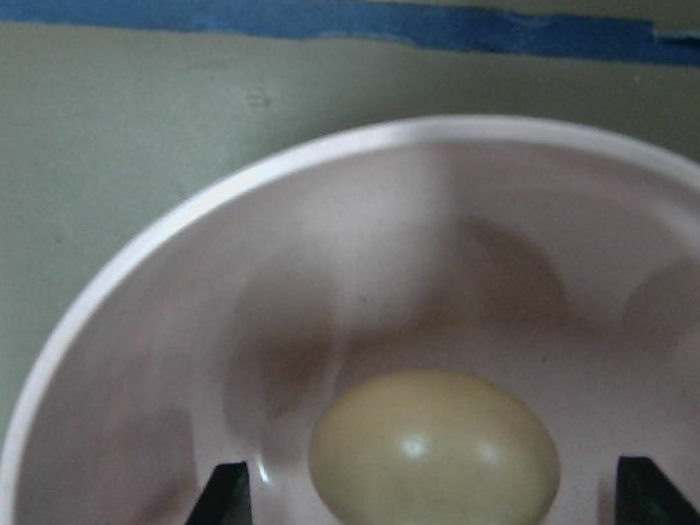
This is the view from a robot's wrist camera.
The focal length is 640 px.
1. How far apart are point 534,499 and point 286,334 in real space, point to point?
6.8 cm
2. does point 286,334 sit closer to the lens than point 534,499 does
No
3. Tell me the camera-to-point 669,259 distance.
11.7 cm
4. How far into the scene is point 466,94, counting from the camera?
15.3 cm
